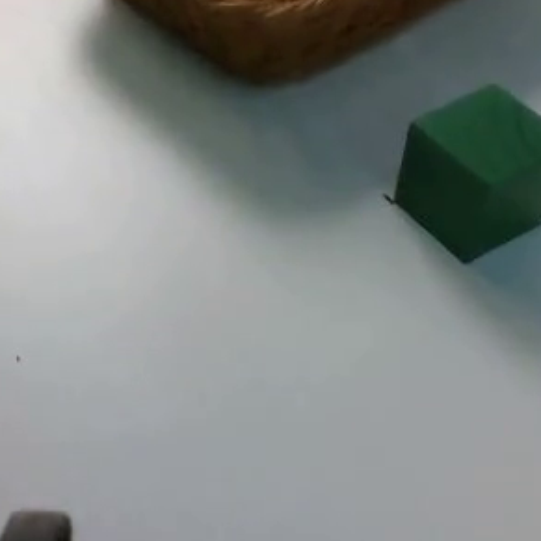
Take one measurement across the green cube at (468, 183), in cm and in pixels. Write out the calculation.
Physical size: about 6.8 cm
Edges: (428, 229), (533, 111)
Size in pixels = sqrt((533 - 428)^2 + (229 - 111)^2) = 158 px
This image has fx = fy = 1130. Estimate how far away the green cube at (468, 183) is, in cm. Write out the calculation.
Distance = focal length * physical size / size in pixels = 1130 * 6.8 / 158 = 48.6 cm
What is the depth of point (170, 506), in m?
0.440
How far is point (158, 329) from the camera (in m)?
0.497
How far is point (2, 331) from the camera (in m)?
0.498
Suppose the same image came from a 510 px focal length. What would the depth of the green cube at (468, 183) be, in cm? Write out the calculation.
Distance = focal length * physical size / size in pixels = 510 * 6.8 / 158 = 21.9 cm
